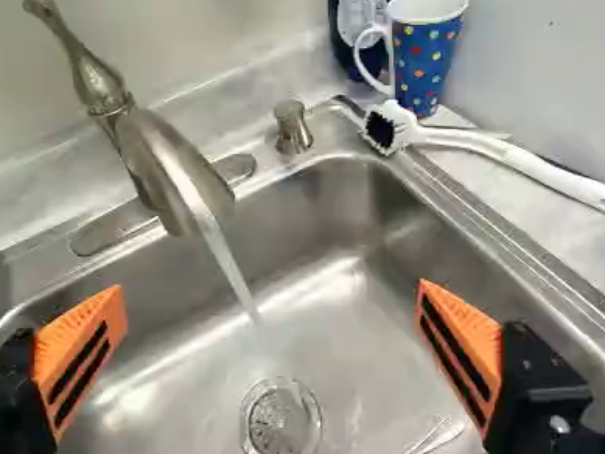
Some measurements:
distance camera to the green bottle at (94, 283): green bottle not found
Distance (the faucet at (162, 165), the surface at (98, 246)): 27.5 cm
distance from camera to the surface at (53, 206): 47.5 cm
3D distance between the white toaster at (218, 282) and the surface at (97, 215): not in this picture
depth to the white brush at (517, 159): 44.1 cm
